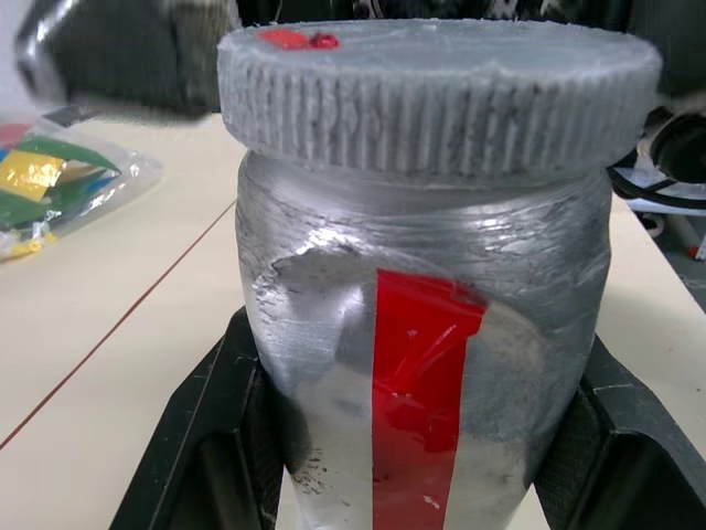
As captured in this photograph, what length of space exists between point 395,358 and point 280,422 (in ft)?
0.082

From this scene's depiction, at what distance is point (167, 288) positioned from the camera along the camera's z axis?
31.3cm

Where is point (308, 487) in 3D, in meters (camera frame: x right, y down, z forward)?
(-0.008, 0.037, 0.072)

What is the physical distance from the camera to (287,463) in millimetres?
73

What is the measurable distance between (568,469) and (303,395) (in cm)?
4.1

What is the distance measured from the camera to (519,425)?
2.34 inches

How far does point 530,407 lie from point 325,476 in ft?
0.107

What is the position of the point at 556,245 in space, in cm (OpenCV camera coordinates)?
(2.5, -0.3, 5.4)

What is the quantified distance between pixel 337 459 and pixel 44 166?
39.4 cm

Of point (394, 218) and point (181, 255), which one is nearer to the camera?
point (394, 218)

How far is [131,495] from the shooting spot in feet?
0.177

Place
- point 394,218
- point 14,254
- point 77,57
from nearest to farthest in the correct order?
1. point 394,218
2. point 77,57
3. point 14,254

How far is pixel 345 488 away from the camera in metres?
0.067

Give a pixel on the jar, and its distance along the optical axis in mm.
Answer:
(425,364), 55 mm

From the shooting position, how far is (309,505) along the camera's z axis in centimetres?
7.5

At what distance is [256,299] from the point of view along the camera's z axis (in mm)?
61

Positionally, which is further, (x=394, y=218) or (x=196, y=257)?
(x=196, y=257)

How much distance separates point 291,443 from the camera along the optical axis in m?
0.069
